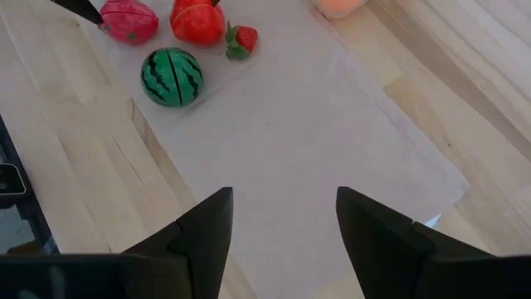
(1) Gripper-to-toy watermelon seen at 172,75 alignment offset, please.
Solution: 99 mm to the left; 34 mm up.
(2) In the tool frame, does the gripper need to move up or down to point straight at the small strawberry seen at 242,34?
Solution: Up.
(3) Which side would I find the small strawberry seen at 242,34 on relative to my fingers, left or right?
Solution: Left.
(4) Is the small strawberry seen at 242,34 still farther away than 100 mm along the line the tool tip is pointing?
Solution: Yes.
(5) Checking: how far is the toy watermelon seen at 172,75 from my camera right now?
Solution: 260 mm.
